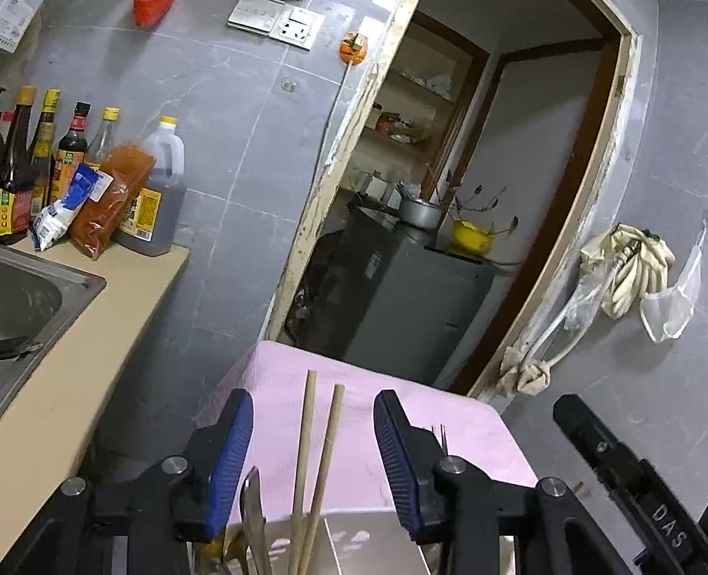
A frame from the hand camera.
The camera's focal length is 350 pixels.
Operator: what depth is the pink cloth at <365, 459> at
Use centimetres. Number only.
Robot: 35.6
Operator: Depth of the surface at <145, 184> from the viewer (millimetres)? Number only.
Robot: 504
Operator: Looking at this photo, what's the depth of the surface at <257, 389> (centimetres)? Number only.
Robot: 38.6
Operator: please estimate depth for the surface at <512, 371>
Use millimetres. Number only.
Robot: 906
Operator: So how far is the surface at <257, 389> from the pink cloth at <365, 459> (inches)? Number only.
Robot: 5.9
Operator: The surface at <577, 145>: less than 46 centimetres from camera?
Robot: No.
